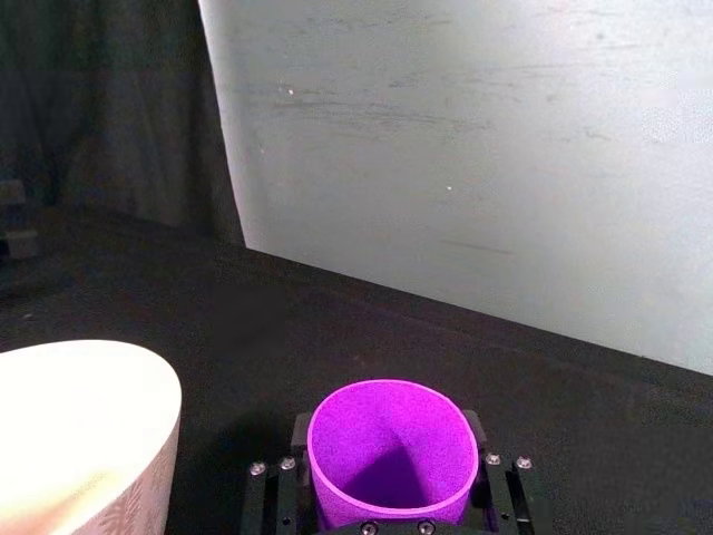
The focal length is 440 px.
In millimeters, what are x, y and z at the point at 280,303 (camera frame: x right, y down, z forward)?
(-73, 34, 427)

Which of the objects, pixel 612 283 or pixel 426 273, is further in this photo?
pixel 426 273

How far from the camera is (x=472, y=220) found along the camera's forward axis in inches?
27.37

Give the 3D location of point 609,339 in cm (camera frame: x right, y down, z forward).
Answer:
(37.6, 10.5, 64.5)

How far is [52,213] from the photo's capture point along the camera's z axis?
715mm

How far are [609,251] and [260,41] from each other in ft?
2.259

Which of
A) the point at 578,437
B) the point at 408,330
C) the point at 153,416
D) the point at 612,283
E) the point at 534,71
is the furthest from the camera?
the point at 612,283

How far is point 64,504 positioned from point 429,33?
670 mm

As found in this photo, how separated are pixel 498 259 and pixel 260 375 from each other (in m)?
0.477

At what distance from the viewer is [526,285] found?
685 mm

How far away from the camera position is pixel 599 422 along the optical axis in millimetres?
284

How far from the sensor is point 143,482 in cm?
15.2

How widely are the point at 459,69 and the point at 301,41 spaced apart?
295mm

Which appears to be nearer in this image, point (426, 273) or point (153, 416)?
point (153, 416)

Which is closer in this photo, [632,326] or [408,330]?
[408,330]

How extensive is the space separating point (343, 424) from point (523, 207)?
0.569m

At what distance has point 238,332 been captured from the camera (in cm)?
38.7

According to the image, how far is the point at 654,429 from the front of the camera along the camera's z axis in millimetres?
276

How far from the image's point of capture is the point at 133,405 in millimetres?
219

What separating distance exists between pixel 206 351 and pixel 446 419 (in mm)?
264

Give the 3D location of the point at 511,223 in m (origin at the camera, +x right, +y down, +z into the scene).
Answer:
(0.236, -0.068, 0.663)

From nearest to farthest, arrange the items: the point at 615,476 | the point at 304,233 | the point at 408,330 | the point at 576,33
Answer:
1. the point at 615,476
2. the point at 408,330
3. the point at 576,33
4. the point at 304,233

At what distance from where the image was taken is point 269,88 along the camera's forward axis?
82.8 cm
